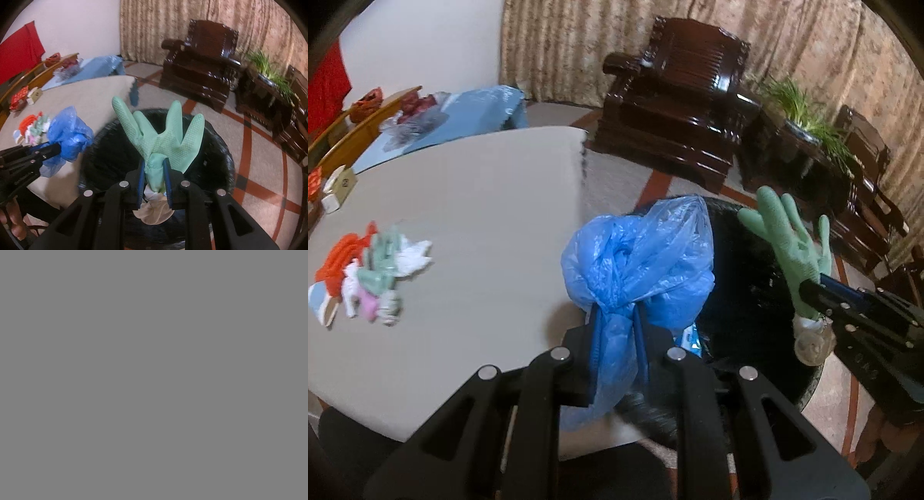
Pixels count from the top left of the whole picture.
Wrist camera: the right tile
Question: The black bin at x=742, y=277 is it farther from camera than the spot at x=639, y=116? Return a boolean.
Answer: false

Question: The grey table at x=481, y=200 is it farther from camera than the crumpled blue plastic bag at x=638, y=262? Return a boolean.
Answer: true

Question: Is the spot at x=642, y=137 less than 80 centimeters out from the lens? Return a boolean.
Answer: false

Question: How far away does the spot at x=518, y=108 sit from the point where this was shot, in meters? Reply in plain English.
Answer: The spot at x=518, y=108 appears at a camera distance of 0.838 meters.

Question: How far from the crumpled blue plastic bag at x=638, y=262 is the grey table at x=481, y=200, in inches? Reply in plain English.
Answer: Straight-line distance, the grey table at x=481, y=200 to the crumpled blue plastic bag at x=638, y=262: 12.5 inches.

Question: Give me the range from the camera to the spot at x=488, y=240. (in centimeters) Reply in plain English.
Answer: The z-distance from the camera to the spot at x=488, y=240 is 27.9 centimeters.

